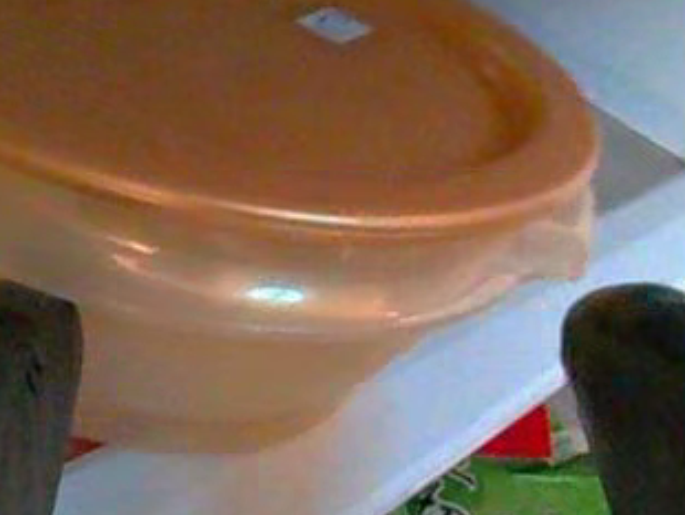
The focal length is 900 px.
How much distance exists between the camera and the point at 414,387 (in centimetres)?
17.7

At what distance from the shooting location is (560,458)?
0.296 meters

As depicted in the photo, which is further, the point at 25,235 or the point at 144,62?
the point at 144,62

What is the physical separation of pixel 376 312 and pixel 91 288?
0.036 m

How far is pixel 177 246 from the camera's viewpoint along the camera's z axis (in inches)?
3.93

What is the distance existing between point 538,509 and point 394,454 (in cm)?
16.0

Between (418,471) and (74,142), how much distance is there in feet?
0.314

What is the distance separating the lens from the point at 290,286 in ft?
0.351

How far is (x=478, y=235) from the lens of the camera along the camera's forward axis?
11.9 centimetres

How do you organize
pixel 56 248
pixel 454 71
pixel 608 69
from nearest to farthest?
pixel 56 248 → pixel 454 71 → pixel 608 69

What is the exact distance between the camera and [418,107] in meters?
0.156

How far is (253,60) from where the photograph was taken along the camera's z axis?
0.151m

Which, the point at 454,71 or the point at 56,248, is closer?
the point at 56,248

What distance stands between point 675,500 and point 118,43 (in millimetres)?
104

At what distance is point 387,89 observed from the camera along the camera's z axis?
158 mm

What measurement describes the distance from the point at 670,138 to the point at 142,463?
240mm

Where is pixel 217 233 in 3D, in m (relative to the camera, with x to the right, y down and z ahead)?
(-0.014, -0.003, 0.099)

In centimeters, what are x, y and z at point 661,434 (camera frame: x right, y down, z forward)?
(2.9, 1.6, 8.4)

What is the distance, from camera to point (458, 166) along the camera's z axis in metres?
0.138

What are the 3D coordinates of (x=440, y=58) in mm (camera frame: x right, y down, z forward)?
(19, -39, 177)

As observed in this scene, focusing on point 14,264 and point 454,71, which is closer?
point 14,264

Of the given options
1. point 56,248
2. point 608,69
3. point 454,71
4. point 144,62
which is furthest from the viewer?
point 608,69
